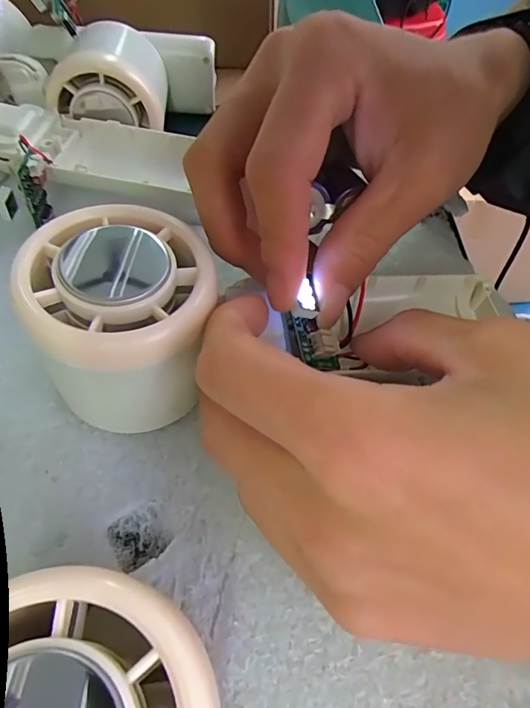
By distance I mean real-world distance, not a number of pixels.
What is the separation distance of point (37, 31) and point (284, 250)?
23.9 centimetres

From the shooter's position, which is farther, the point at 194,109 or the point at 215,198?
the point at 194,109

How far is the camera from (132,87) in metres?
0.223

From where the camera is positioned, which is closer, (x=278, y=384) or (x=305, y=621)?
(x=278, y=384)

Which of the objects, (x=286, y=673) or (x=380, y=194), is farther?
(x=380, y=194)

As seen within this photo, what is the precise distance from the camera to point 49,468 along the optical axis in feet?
0.490

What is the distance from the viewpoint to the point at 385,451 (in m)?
0.088

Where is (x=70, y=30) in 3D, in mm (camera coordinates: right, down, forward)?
(-103, -171, 240)

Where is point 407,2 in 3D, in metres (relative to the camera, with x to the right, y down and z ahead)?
(0.351, -0.864, 1.118)

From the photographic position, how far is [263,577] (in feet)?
0.437

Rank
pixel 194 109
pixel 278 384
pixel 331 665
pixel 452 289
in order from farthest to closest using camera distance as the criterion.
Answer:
pixel 194 109, pixel 452 289, pixel 331 665, pixel 278 384

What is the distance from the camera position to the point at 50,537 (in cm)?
13.7

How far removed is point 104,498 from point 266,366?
0.256 feet

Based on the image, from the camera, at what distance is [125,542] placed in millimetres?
145

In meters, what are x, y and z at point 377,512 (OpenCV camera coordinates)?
(0.022, 0.031, 0.089)

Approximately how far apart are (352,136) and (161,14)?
0.882 ft

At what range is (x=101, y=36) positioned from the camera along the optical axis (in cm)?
24.6

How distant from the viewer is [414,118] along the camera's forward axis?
0.134 metres

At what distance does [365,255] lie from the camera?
14.3cm

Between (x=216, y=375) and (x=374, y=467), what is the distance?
41 mm

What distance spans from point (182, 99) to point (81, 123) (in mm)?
81

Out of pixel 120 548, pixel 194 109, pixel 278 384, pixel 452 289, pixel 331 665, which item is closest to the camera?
pixel 278 384

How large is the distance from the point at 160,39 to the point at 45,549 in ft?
0.864
